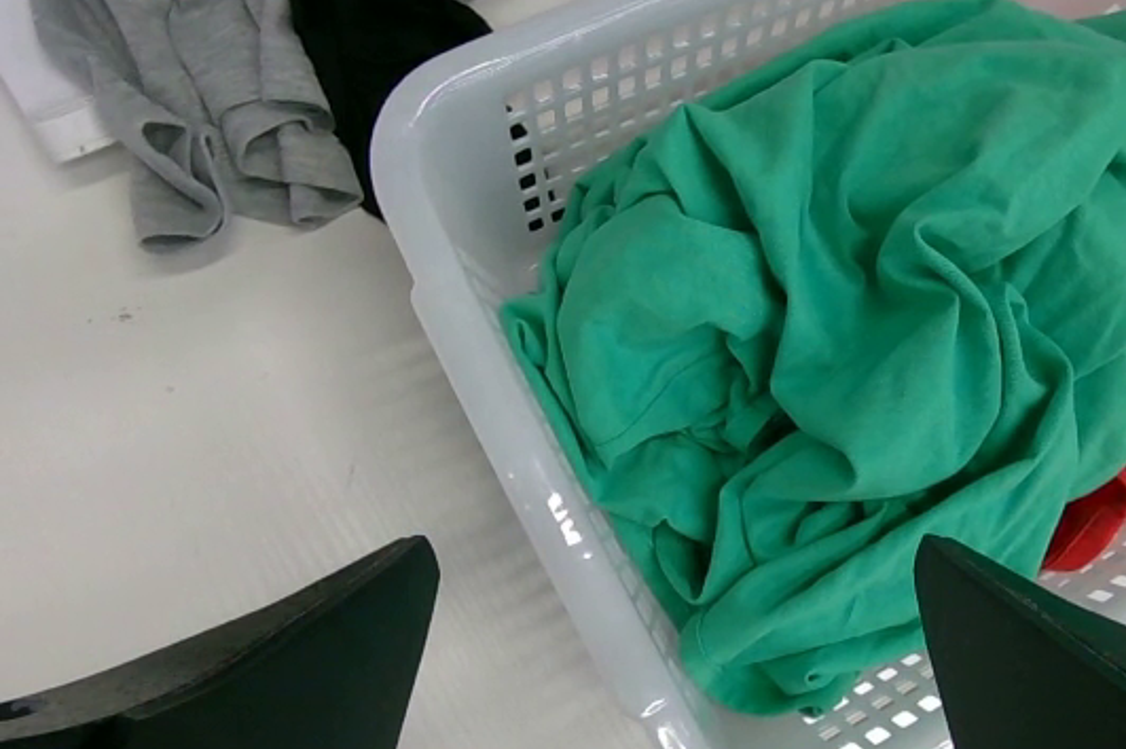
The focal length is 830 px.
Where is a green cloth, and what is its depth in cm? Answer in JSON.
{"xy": [839, 314], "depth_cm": 25.6}
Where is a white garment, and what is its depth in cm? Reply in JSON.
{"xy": [58, 108], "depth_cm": 30.1}
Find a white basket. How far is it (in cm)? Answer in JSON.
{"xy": [487, 136], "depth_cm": 27.2}
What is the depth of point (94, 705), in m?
0.07
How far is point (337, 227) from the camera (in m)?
0.34
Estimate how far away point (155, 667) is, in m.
0.09
